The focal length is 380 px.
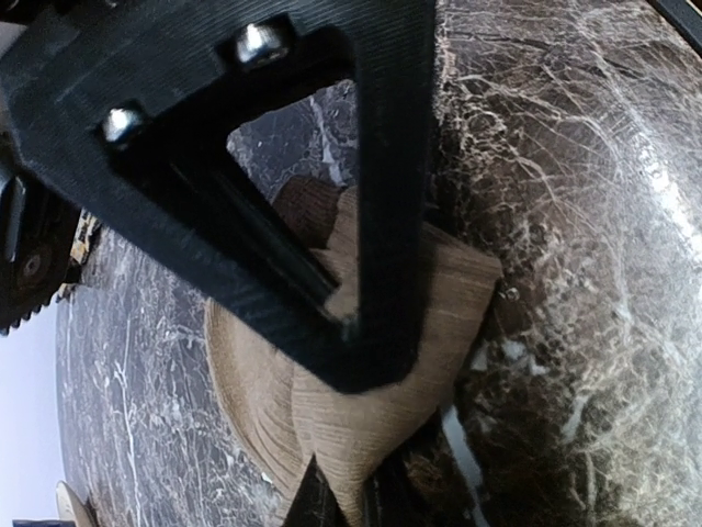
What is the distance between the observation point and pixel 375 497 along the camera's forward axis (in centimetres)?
6.5

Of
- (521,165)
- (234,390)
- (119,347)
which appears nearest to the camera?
(521,165)

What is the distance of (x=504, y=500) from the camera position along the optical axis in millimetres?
72

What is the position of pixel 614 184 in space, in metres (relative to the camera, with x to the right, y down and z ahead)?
(0.062, -0.018, 0.069)

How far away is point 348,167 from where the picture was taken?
122 mm

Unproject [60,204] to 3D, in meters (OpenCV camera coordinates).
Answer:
(-0.070, -0.015, 0.075)

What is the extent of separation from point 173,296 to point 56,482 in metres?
0.51

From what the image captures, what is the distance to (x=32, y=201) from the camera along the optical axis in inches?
2.44

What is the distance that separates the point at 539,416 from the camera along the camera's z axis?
7.2 cm

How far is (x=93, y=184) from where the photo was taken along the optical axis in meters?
0.05

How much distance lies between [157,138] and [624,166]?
95 millimetres

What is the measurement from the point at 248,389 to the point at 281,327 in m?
0.07

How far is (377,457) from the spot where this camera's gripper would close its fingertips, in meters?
0.02

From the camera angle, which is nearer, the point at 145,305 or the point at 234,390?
the point at 234,390

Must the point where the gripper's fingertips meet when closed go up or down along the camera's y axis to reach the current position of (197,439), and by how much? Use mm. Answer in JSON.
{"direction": "down", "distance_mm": 31}

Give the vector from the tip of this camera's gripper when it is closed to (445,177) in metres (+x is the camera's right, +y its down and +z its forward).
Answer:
(0.026, -0.076, 0.008)

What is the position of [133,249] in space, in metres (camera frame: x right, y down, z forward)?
(-0.154, -0.011, 0.249)

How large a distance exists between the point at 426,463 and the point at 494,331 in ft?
0.13

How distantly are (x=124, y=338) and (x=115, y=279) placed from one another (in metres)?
0.06

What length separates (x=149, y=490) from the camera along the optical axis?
0.19m

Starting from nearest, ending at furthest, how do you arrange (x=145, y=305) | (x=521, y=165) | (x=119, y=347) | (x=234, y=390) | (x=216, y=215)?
(x=216, y=215), (x=521, y=165), (x=234, y=390), (x=145, y=305), (x=119, y=347)

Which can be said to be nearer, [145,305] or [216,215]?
[216,215]

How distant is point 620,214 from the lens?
0.07 metres

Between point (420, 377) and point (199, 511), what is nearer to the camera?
point (420, 377)

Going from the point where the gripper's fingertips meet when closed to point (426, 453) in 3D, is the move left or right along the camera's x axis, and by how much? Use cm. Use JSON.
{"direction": "right", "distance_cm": 2.0}

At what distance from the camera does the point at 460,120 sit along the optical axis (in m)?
0.10

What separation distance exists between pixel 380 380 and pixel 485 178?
57 mm
